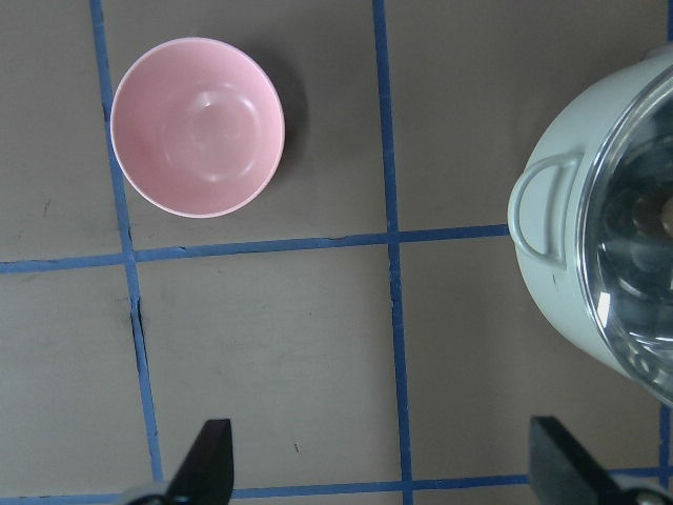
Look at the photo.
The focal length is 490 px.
The 3D distance between pixel column 406, row 326 and pixel column 527, row 274 comes to 115 mm.
The camera sees pixel column 527, row 274 at a depth of 392 mm.
From where the picture was taken, pixel column 406, row 326 is about 443 mm away.
Pixel column 45, row 67 appears at a camera distance of 424 mm.
The distance from the camera to pixel column 620, row 437 is 449 mm.
